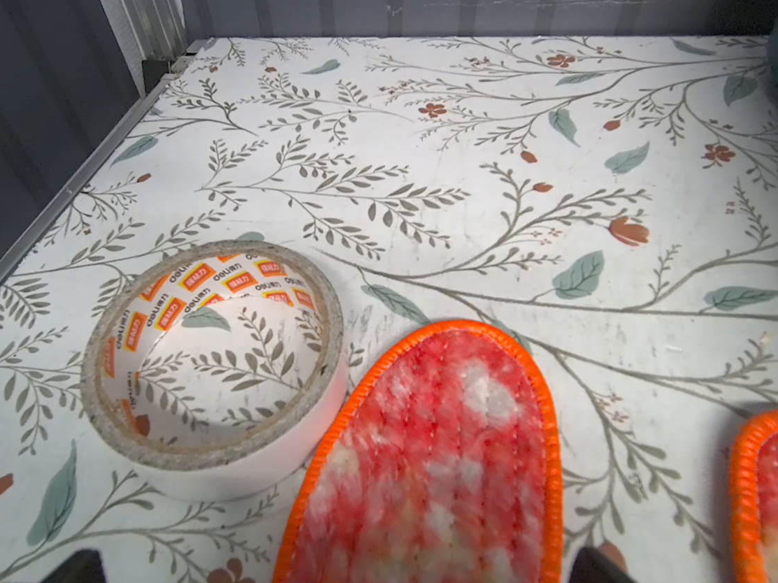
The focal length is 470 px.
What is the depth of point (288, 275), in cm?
18.4
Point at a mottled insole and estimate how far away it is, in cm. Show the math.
Pixel: (425, 505)
Endpoints: (289, 525), (545, 533)
Size in pixels = √((545 − 289)² + (533 − 525)²) = 256 px
Actual size ≈ 7.2 cm
Distance = focal length × actual size / size in pixels = 470 × 7.2 / 256 = 13.2 cm
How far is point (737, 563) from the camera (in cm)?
12.2
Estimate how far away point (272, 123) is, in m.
0.285
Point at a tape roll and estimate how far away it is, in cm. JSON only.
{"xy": [215, 360], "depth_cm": 18.4}
